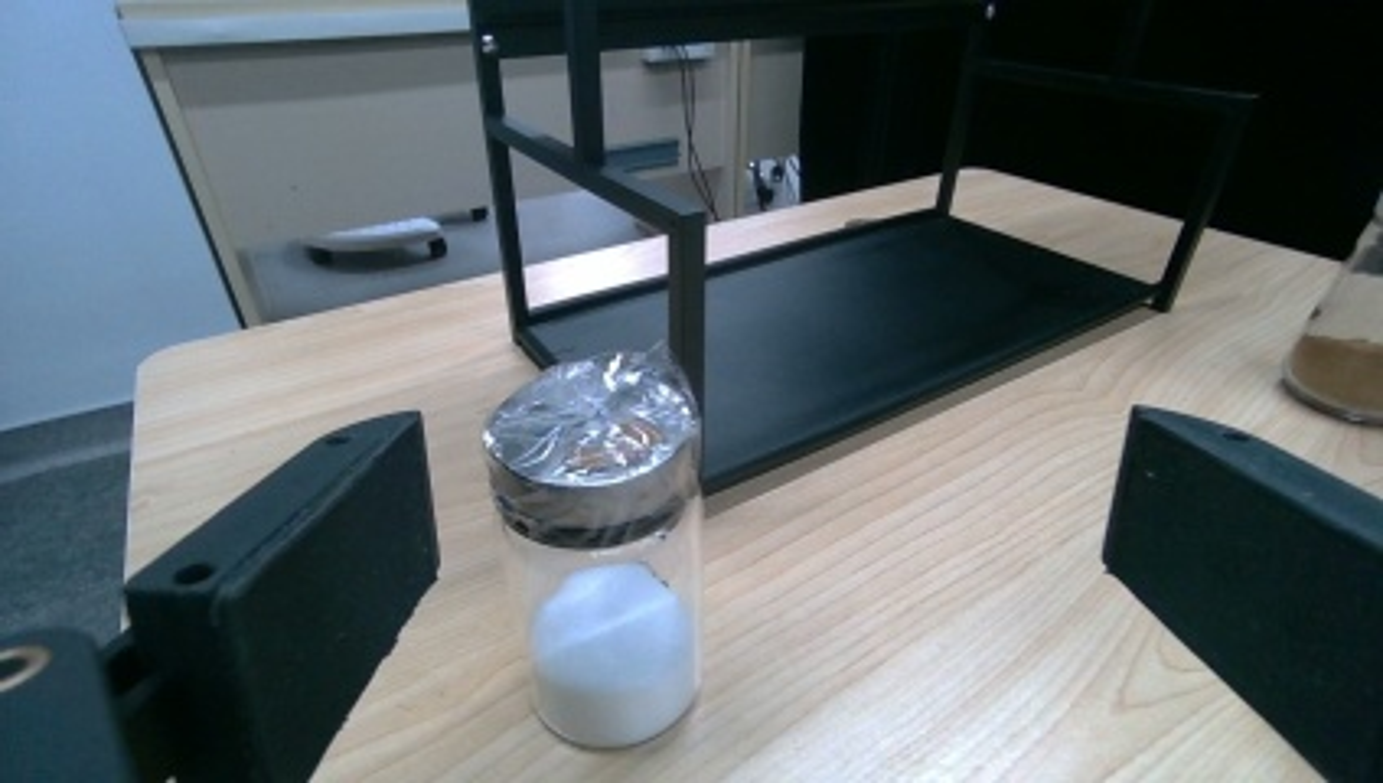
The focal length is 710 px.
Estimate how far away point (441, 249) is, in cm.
237.4
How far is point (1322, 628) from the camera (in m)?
0.067
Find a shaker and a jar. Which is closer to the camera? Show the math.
Shaker: pixel (1332, 373), depth ~ 37.3 cm
Jar: pixel (618, 631), depth ~ 21.1 cm
Compare the depths: 21.1 < 37.3
Answer: jar
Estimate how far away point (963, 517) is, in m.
0.334
